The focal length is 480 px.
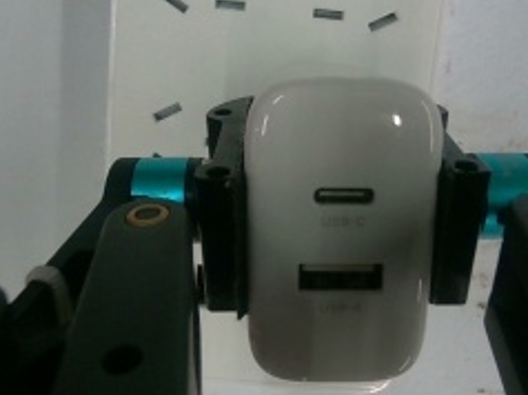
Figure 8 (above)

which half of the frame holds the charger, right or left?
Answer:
right
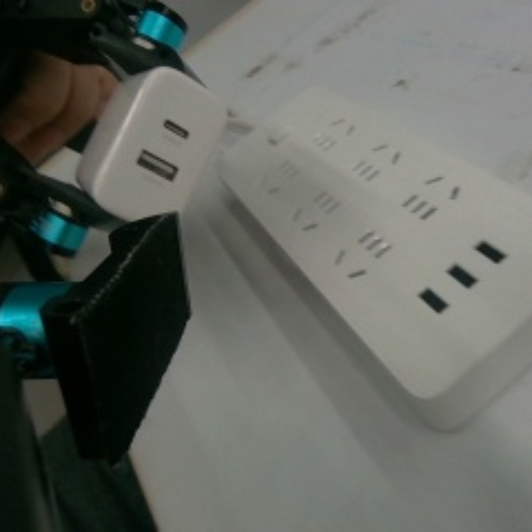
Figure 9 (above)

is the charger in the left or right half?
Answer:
left
